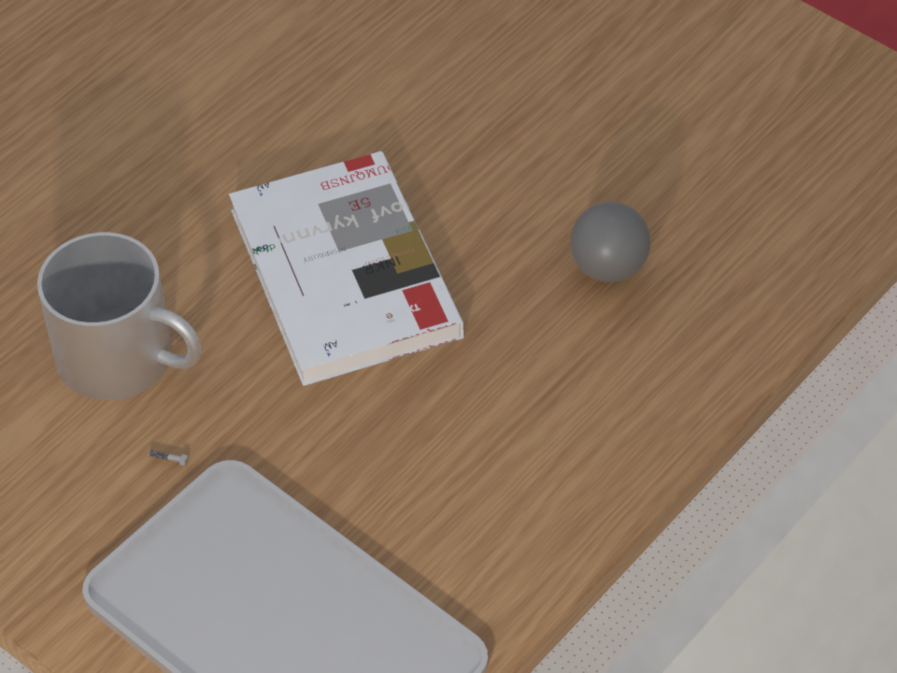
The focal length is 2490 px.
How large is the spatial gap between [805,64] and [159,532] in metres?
0.68

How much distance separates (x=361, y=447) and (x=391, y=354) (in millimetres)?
86

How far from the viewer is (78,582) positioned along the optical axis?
175.9 centimetres

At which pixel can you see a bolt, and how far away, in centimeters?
(170,457), 181.7 centimeters

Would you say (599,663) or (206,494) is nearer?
(206,494)

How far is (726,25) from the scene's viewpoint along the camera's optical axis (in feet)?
6.85

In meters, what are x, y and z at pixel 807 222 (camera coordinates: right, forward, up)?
(0.281, 1.952, 0.089)

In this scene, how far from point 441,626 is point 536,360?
9.65 inches

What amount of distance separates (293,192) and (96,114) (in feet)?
0.65

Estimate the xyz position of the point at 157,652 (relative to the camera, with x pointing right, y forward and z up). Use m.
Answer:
(-0.200, 1.718, -0.218)

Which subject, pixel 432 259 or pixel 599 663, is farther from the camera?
pixel 599 663

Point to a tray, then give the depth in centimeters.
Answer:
(266, 591), 174.7 centimeters

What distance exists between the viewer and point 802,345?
1.88 meters

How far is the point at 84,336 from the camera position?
1799 millimetres

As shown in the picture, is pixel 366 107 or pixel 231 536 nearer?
pixel 231 536

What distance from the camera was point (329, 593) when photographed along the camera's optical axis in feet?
5.73

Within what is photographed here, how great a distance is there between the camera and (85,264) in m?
1.86

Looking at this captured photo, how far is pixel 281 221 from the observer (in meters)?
1.94

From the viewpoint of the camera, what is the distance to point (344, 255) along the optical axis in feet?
6.28
